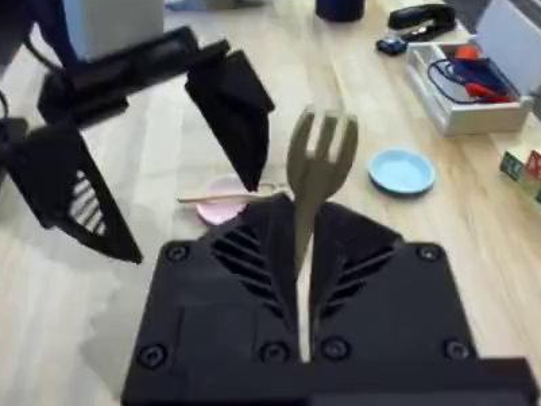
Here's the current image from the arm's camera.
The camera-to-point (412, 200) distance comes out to 0.564 m.
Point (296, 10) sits 0.928 m from the camera.
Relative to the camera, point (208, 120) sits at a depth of 0.380 m.
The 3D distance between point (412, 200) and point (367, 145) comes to 0.109 m.
